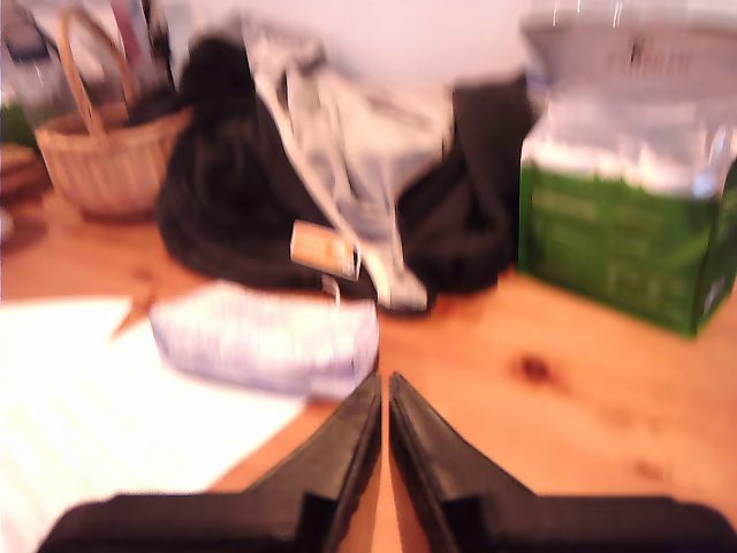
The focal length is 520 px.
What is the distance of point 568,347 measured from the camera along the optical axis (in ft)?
1.469

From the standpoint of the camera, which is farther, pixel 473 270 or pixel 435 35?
pixel 435 35

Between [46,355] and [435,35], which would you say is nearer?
[46,355]

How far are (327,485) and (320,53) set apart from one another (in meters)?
0.776

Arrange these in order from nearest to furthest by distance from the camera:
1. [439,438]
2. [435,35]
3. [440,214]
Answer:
[439,438] → [440,214] → [435,35]

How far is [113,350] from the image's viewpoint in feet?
1.580

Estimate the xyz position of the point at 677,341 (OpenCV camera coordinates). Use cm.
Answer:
(25.5, 5.3, 44.3)

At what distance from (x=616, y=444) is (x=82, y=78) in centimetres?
71.8

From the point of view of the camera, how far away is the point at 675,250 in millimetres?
416

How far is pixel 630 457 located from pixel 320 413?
220 mm

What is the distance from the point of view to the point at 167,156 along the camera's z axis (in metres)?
0.686

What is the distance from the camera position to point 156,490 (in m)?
0.353

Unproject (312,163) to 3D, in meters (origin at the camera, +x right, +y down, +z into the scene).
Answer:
(-0.073, -0.133, 0.594)

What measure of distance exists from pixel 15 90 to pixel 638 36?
85.3 cm

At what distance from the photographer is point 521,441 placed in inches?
14.51

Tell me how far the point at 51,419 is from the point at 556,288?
1.508 ft

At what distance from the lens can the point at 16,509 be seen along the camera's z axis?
34.6 cm

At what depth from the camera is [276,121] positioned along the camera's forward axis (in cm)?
61.0

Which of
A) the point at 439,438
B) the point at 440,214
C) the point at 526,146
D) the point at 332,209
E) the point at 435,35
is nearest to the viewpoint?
the point at 439,438

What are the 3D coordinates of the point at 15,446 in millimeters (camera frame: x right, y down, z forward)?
(-272, 126, 392)

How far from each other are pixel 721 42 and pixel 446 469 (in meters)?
0.397

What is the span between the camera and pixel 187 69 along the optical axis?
71.5 centimetres

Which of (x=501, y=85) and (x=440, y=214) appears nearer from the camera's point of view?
(x=440, y=214)
